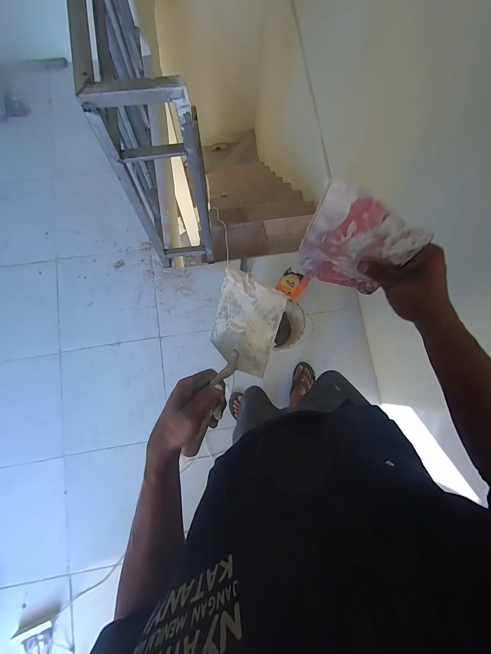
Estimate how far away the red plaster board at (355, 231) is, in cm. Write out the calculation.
Opposite edges: (325, 190), (431, 240)
True size ≈ 15.0 cm
Size in the image = √((431 − 325)² + (240 − 190)²) = 117 px
Focal length ≈ 280 px
Depth = focal length × true size / size in the image = 280 × 15.0 / 117 = 35.9 cm
